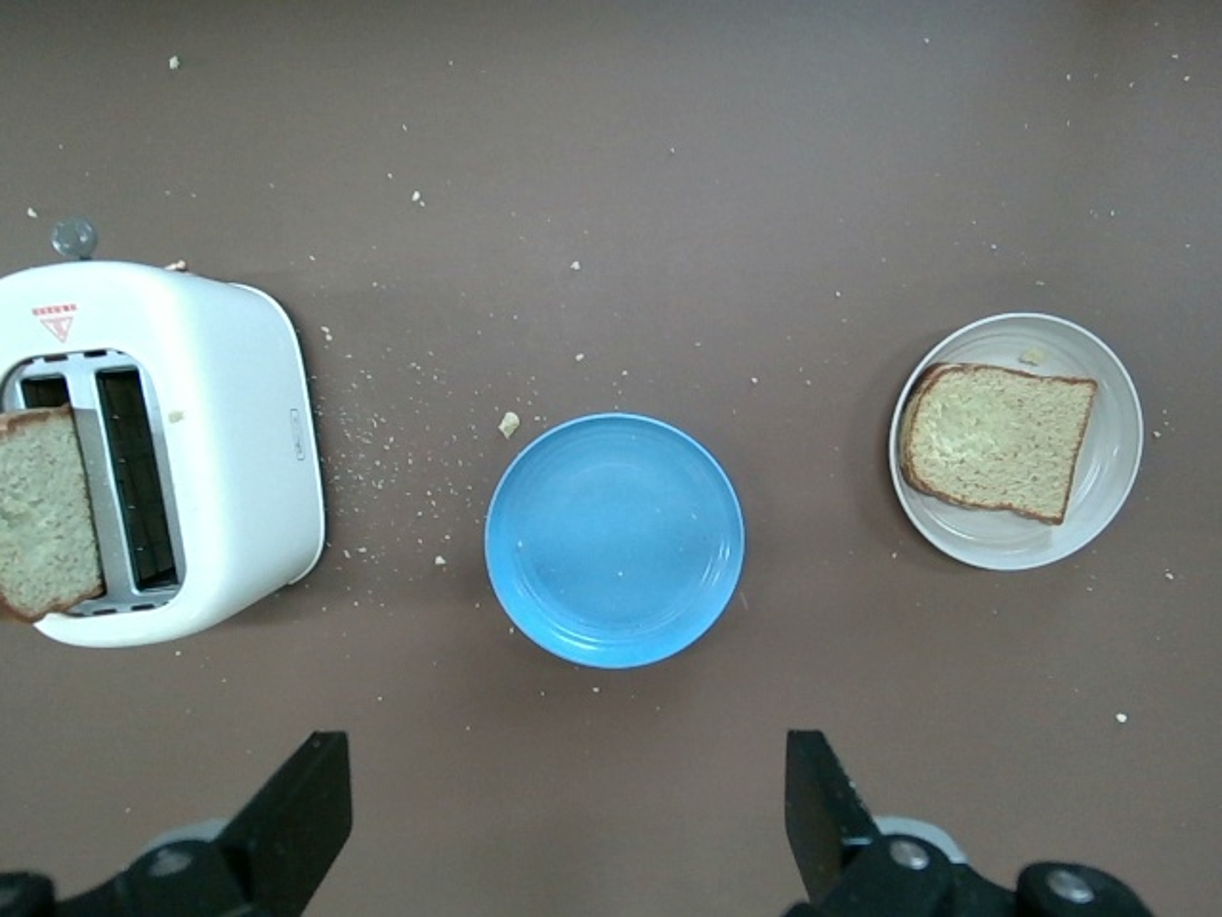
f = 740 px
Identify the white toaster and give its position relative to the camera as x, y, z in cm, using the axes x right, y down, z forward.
(-24.6, -5.5, 41.0)
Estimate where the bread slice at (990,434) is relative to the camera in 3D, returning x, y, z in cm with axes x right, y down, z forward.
(28.6, -2.5, 56.4)
